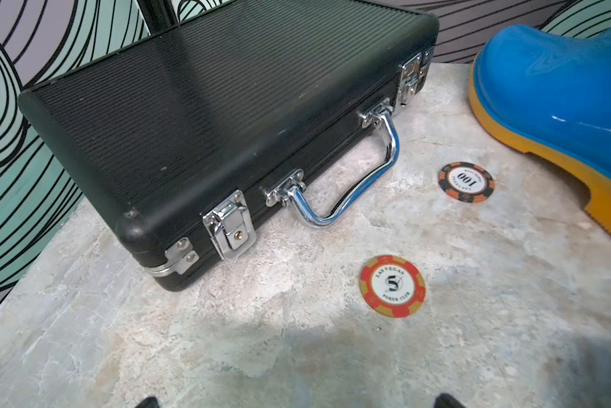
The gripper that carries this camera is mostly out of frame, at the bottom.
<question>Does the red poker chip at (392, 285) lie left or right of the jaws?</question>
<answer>To grasp the red poker chip at (392, 285), the jaws have to slide right.</answer>
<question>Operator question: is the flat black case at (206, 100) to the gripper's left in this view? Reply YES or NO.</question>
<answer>YES</answer>
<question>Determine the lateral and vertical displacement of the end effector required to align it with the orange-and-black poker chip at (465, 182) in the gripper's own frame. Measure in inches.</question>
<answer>The alignment correction needed for the orange-and-black poker chip at (465, 182) in the end effector's frame is 5.3 inches to the right and 1.2 inches up.</answer>
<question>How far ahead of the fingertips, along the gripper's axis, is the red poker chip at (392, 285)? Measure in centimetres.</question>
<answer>The axial distance from the jaws to the red poker chip at (392, 285) is 8.7 centimetres.</answer>
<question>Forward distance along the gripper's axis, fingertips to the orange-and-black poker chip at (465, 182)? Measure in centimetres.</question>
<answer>For the fingertips to be even with the orange-and-black poker chip at (465, 182), the arm must advance 15.7 centimetres.</answer>
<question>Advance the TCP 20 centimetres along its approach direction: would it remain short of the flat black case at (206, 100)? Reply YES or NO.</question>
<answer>NO</answer>
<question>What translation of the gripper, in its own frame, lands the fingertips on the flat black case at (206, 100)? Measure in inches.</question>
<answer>In gripper coordinates, the offset from the fingertips to the flat black case at (206, 100) is 2.5 inches to the left, 3.3 inches up and 6.0 inches forward.</answer>
